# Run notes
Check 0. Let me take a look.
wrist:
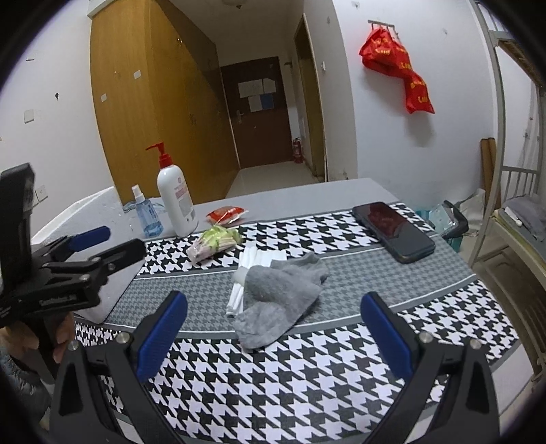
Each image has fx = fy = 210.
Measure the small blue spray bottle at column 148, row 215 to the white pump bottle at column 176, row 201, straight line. Measured point to point, the small blue spray bottle at column 148, row 215 and the white pump bottle at column 176, row 201 are 11.5 centimetres apart.
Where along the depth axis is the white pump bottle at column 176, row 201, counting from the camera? The white pump bottle at column 176, row 201 sits 37.3 centimetres from the camera.
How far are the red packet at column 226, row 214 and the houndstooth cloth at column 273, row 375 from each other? The vector from the red packet at column 226, row 214 to the houndstooth cloth at column 273, row 375 has a length of 31.2 centimetres.
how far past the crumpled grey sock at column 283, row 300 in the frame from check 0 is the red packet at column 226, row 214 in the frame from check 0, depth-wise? The depth gap between the crumpled grey sock at column 283, row 300 in the frame from check 0 and the farther red packet at column 226, row 214 in the frame from check 0 is 19.8 centimetres.
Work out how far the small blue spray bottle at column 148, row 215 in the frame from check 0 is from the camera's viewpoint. The small blue spray bottle at column 148, row 215 in the frame from check 0 sits 42.3 centimetres from the camera.
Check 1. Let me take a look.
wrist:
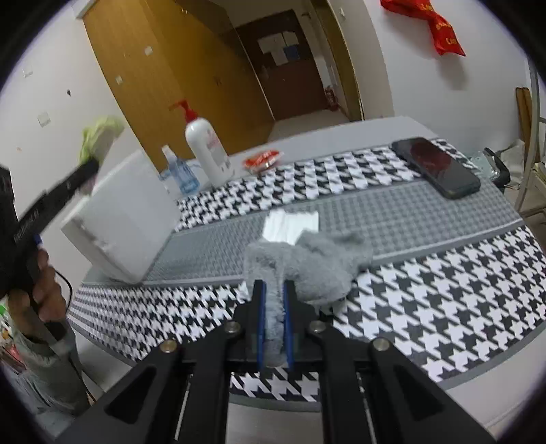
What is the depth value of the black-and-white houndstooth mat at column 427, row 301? The camera sees the black-and-white houndstooth mat at column 427, row 301 at a depth of 13.4 centimetres.
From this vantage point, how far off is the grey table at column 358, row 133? The camera is separated from the grey table at column 358, row 133 by 38.8 centimetres.
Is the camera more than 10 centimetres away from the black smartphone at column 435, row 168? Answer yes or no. Yes.
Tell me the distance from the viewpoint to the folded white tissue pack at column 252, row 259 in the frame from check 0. The camera's distance to the folded white tissue pack at column 252, row 259 in the frame from check 0 comes out to 29.5 centimetres.
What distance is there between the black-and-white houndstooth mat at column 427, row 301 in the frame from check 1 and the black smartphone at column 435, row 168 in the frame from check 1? Going straight from the black-and-white houndstooth mat at column 427, row 301 in the frame from check 1 to the black smartphone at column 435, row 168 in the frame from check 1 covers 19.8 centimetres.
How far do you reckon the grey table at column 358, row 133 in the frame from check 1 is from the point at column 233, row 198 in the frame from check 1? The segment joining the grey table at column 358, row 133 in the frame from check 1 and the point at column 233, row 198 in the frame from check 1 has a length of 29.8 centimetres.
